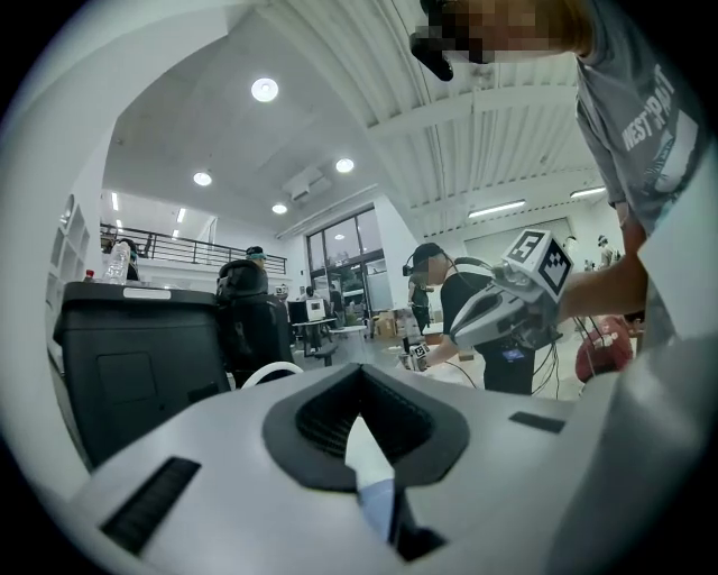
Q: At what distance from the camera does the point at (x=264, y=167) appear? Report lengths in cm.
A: Seen from the camera, the point at (x=264, y=167) lies at a depth of 361.5 cm.
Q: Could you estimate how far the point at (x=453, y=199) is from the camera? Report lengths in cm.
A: From where the picture was taken, the point at (x=453, y=199) is about 263.5 cm away.
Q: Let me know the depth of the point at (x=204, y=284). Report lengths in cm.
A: The point at (x=204, y=284) appears at a camera distance of 382.0 cm.
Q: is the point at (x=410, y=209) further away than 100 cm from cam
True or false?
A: true
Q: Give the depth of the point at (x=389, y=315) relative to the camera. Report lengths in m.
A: The distance from the camera to the point at (x=389, y=315) is 4.472 m.
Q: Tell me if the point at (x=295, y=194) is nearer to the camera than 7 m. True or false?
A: true
